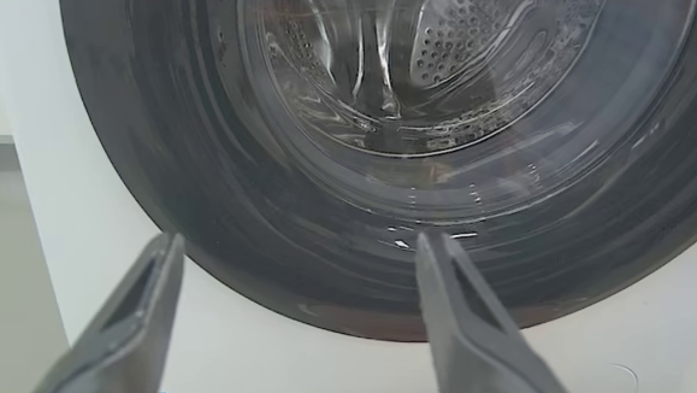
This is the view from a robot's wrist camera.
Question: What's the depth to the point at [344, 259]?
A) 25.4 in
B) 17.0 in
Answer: B)

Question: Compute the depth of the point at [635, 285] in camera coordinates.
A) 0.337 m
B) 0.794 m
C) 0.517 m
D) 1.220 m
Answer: C)

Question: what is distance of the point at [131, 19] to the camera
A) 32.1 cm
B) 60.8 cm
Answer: A)

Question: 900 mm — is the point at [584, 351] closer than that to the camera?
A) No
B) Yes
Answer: B)

